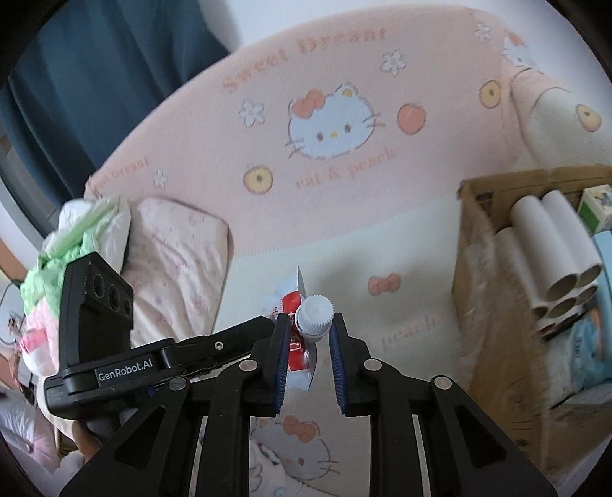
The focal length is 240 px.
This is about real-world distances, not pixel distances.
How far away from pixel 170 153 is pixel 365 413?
0.62m

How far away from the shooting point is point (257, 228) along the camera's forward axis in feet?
1.82

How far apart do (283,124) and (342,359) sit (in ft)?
1.52

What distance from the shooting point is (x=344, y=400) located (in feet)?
0.22

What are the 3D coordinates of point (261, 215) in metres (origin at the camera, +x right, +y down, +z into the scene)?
(-0.106, -0.096, 0.542)

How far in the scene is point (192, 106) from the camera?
1.306 feet

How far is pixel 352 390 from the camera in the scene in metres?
0.07

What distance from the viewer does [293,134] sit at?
1.432 ft

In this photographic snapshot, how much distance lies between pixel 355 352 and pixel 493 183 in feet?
0.68

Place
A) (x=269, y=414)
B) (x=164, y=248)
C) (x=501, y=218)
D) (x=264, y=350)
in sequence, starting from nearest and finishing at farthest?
(x=269, y=414), (x=264, y=350), (x=501, y=218), (x=164, y=248)

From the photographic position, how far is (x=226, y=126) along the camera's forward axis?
0.43 m

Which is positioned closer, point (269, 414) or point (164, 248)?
point (269, 414)

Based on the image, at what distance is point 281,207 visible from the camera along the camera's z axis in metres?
0.53

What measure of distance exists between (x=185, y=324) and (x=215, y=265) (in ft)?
0.50

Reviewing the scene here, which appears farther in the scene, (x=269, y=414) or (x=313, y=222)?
(x=313, y=222)

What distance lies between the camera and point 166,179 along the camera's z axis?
505 millimetres

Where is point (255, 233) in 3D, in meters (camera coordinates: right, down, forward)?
(-0.124, -0.057, 0.560)

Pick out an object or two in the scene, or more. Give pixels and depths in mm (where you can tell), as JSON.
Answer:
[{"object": "cardboard box", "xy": [493, 306]}, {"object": "Hello Kitty bedspread", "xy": [325, 183], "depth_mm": 494}]
